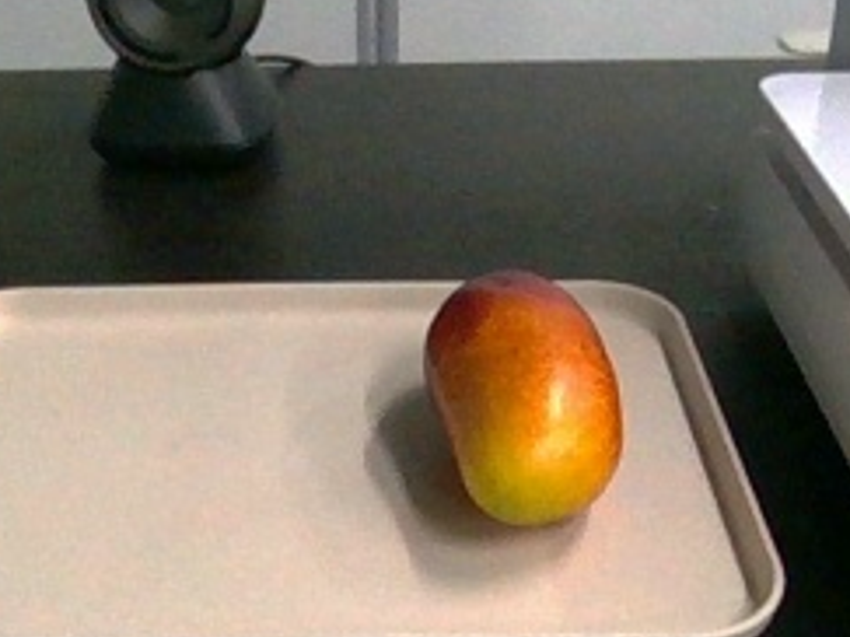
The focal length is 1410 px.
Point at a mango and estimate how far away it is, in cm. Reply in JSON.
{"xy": [526, 397], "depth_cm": 44.7}
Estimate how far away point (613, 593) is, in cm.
43.8
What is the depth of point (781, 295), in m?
0.542
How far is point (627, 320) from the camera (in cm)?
58.1
